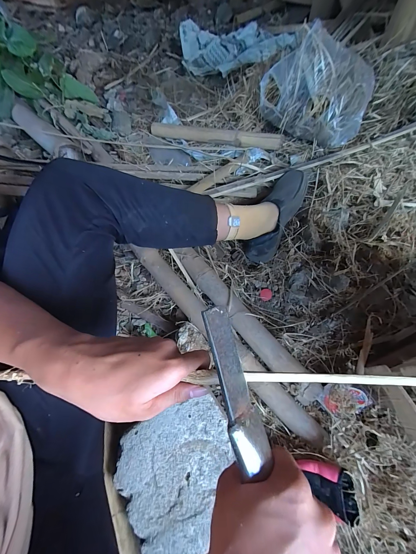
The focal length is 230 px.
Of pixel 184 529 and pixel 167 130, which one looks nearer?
pixel 184 529

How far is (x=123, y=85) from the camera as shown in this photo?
39.45 inches

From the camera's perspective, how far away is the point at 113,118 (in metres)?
0.82

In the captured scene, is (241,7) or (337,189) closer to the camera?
(337,189)

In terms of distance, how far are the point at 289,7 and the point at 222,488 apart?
1.70 metres

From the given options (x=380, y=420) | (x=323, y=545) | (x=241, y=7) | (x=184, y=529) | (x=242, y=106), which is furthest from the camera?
(x=241, y=7)

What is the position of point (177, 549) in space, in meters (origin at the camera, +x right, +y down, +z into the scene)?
(-0.041, 0.377, 0.324)

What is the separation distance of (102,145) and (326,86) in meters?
0.66

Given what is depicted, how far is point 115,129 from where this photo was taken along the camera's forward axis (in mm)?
798

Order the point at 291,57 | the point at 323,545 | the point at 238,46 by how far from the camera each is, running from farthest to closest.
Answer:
1. the point at 238,46
2. the point at 291,57
3. the point at 323,545

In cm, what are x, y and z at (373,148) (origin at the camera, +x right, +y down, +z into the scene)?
(46.6, -36.3, 66.1)

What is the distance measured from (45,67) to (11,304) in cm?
93.5

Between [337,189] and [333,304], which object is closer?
[333,304]

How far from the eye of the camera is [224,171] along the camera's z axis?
2.223 feet

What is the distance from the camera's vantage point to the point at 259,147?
28.69 inches

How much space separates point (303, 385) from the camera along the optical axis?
434mm

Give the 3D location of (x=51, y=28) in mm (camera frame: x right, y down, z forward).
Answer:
(-845, -1339, 1264)

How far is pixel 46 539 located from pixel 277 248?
60.8 cm

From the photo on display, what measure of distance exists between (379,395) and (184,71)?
1.34 m

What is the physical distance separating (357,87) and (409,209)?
344 mm

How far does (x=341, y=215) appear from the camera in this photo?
0.63m

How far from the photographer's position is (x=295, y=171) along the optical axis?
644 mm

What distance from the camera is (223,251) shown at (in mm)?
609
